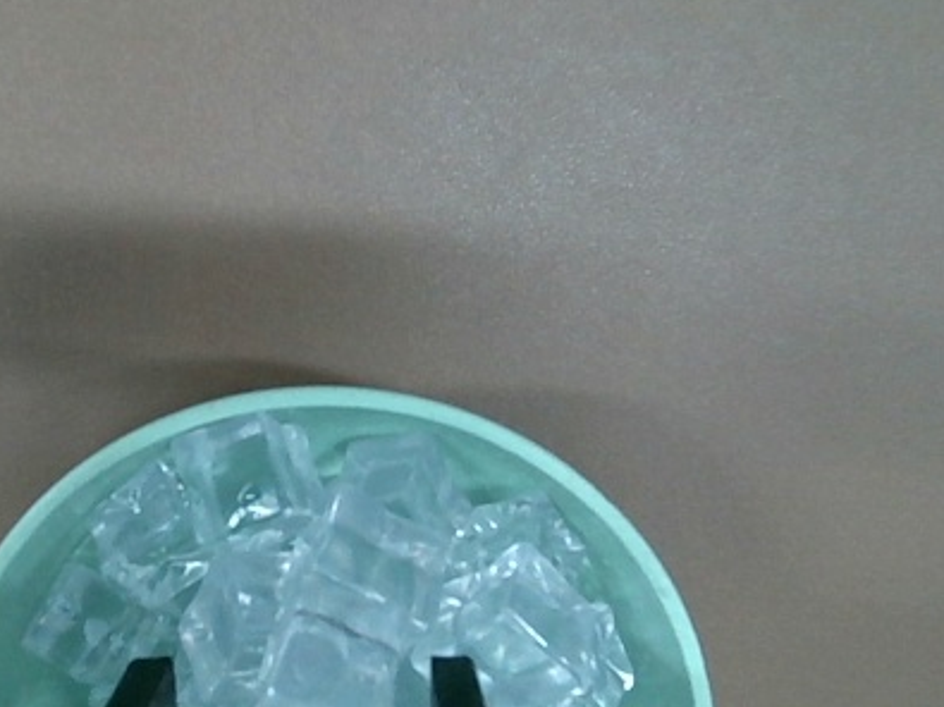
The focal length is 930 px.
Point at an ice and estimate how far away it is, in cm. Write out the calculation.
Position in the image: (247, 471)
Edge pixels: (186, 489), (309, 456)
Apparent size = √((309 - 186)² + (489 - 456)²) = 127 px
True size ≈ 2.3 cm
Distance = focal length × true size / apparent size = 930 × 2.3 / 127 = 16.8 cm
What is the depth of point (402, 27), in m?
0.19
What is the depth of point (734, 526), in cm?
20.9
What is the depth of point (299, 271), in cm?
20.0
